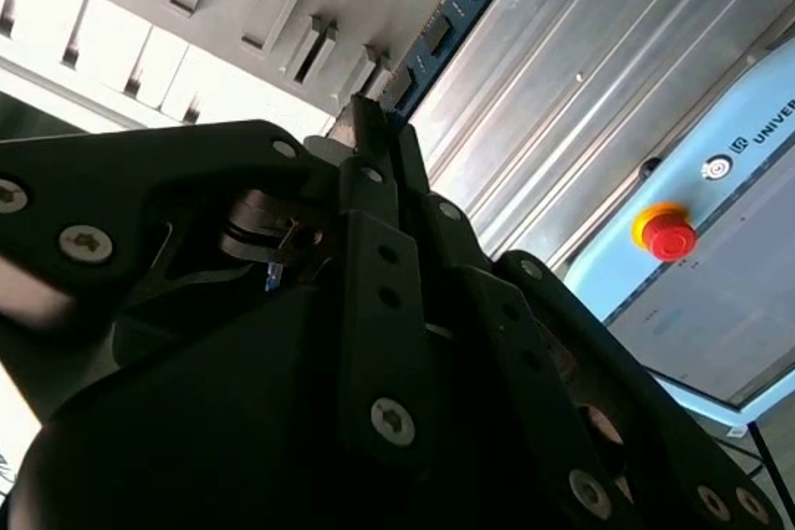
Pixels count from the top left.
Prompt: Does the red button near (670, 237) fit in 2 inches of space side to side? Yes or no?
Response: yes

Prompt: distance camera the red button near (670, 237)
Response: approx. 14.0 inches

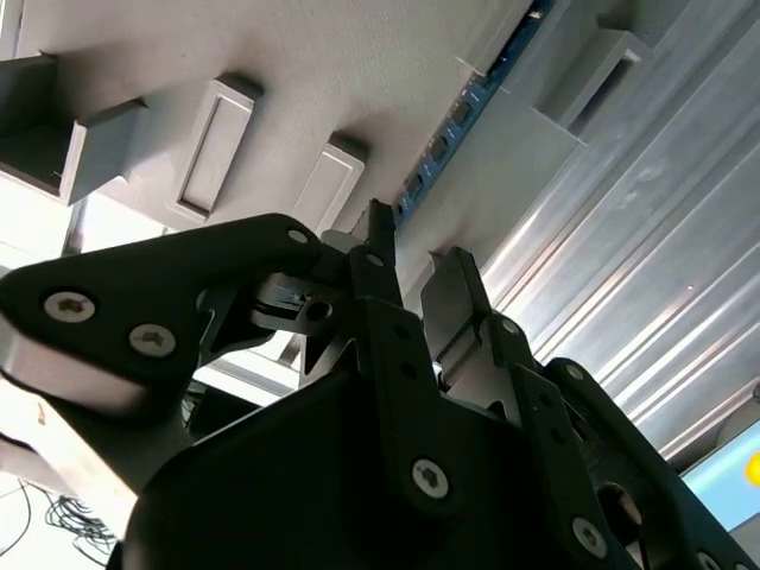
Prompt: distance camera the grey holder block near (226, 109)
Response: approx. 7.0 inches

